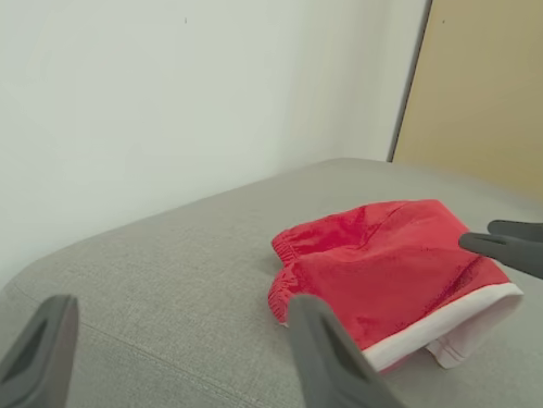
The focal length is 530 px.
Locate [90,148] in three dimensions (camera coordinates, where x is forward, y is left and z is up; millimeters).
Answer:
(599, 207, 64)

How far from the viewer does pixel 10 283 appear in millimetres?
519

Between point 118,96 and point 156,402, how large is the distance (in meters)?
0.369

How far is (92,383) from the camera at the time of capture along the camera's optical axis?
0.415 m

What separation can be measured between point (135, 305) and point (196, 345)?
76mm

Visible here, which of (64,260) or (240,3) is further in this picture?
(240,3)

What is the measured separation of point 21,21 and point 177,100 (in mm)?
257

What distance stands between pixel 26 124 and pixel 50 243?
5.50 inches

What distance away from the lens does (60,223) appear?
0.584 metres

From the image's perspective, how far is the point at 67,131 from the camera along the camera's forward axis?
0.561 m

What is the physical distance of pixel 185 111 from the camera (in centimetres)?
74.1

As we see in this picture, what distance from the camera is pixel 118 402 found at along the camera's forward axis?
0.404 metres

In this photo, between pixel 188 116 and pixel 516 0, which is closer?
pixel 188 116

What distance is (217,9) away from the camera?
0.750 m

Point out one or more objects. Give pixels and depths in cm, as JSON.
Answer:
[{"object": "wooden panel", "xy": [531, 23], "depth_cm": 174.9}]

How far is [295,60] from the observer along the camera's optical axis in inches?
39.16

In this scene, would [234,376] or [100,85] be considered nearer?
[234,376]

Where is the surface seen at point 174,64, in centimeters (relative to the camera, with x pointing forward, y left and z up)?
(69.7, 12.6, 17.7)
